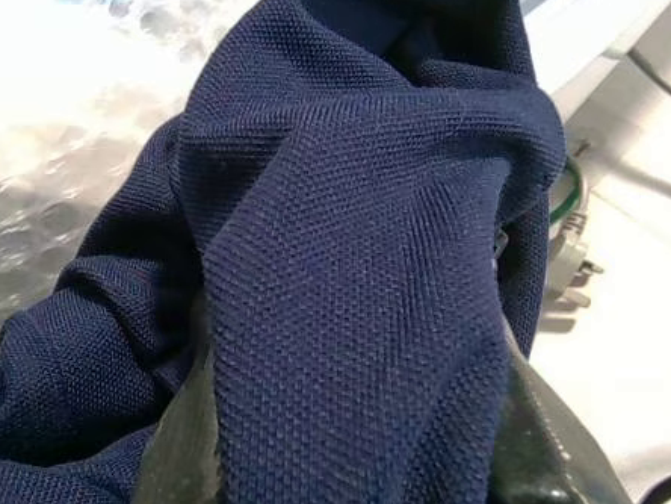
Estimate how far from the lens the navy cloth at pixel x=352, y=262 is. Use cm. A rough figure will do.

6

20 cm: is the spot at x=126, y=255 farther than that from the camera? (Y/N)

N

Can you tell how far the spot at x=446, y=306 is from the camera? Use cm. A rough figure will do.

6

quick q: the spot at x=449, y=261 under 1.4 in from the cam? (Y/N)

N

